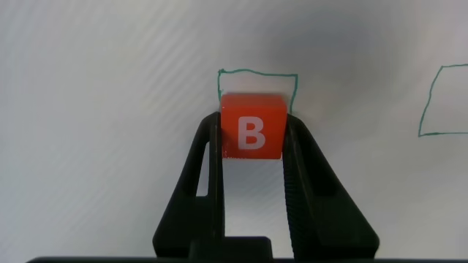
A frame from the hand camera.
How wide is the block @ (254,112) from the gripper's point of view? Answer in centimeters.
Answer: 3.0
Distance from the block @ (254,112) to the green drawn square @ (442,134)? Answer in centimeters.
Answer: 11.2
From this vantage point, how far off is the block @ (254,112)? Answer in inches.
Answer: 4.2
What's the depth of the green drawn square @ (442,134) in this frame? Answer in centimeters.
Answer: 13.2
